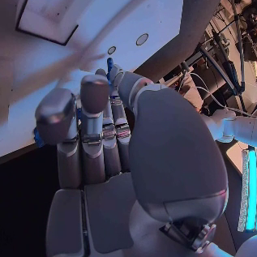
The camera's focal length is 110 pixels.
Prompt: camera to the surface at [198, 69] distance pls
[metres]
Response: 1.230

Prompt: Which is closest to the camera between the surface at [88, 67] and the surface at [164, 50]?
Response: surface at [88, 67]

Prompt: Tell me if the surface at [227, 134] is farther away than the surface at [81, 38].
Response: yep

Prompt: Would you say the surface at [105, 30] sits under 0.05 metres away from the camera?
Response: nope

